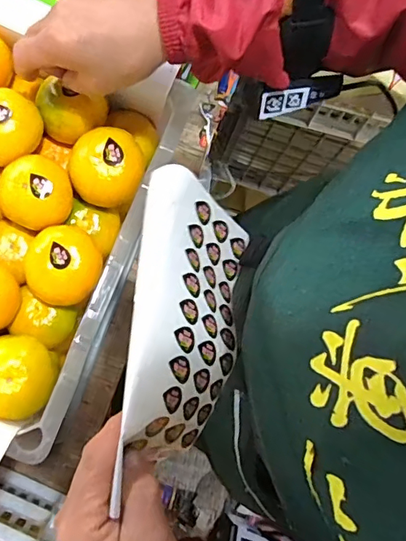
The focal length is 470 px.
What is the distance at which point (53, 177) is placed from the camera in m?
0.383

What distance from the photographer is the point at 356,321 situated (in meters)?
0.219

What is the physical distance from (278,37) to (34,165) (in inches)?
8.45

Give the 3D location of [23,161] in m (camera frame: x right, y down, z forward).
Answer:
(-0.162, -0.096, 0.385)

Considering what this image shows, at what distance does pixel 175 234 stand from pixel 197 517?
3.682 ft

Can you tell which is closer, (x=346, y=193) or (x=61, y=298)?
(x=346, y=193)

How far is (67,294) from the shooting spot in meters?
0.379

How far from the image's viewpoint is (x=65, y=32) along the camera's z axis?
326 mm

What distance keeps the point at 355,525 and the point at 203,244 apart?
0.200 m

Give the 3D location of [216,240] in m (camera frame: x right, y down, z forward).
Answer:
(0.004, -0.024, 0.370)

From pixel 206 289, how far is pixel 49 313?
0.493 feet

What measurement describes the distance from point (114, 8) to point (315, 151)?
2.212 ft

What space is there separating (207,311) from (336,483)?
0.144 metres

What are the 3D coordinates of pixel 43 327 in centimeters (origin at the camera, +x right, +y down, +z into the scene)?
(-14.8, 5.1, 39.8)

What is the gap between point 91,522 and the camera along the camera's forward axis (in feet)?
0.824

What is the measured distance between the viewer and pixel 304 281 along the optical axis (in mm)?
274

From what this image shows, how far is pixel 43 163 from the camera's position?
1.271 ft

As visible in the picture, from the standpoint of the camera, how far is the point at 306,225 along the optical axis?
31.1 cm

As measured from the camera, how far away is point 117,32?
13.03 inches
